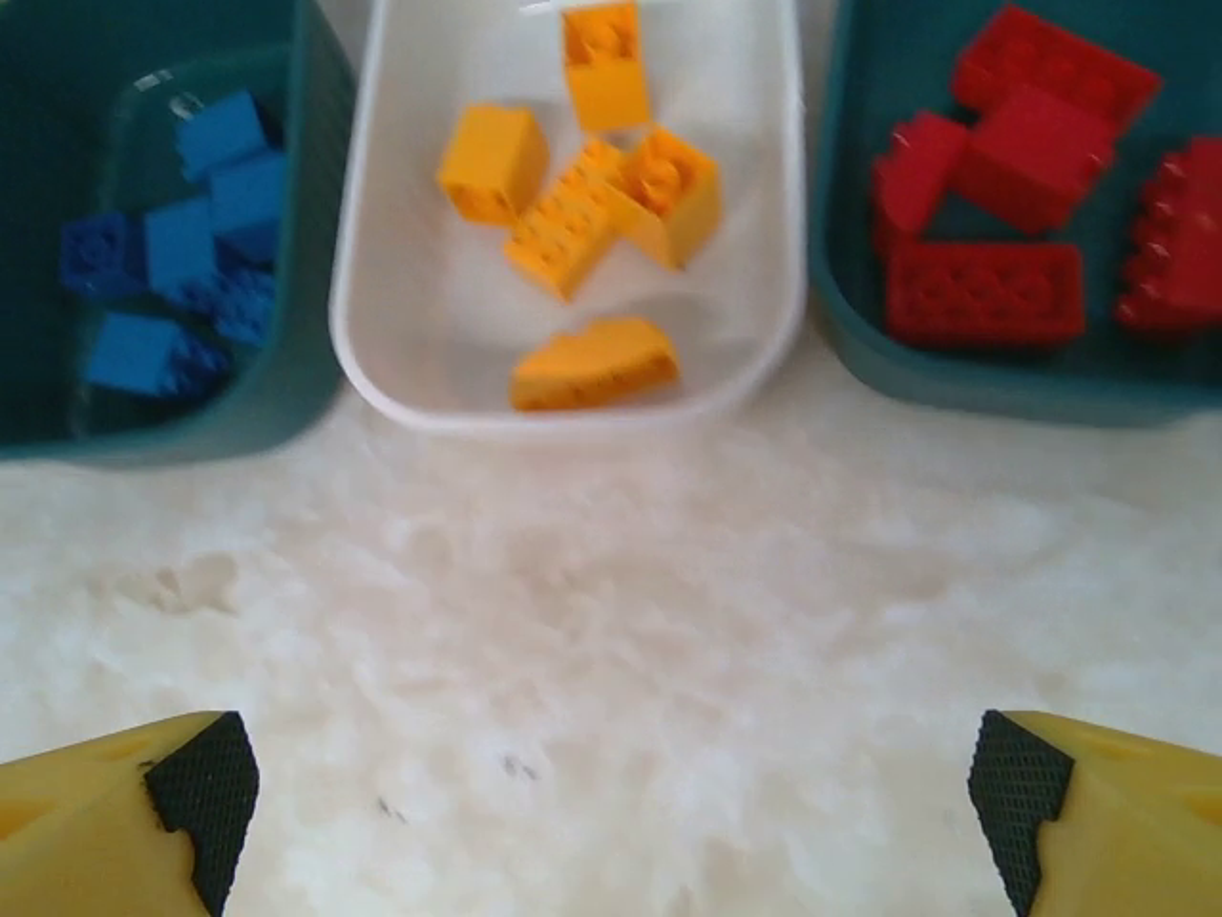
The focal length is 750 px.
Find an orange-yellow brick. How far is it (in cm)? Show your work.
Pixel: (562, 237)
Opposite edges: (547, 192), (609, 242)
Size in pixels = √((609 - 547)² + (242 - 192)²) = 80 px
Physical size ≈ 3.3 cm
Distance = focal length × physical size / size in pixels = 750 × 3.3 / 80 = 30.9 cm
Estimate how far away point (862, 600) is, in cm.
27.2
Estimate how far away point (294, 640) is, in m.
0.308
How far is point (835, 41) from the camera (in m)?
0.256
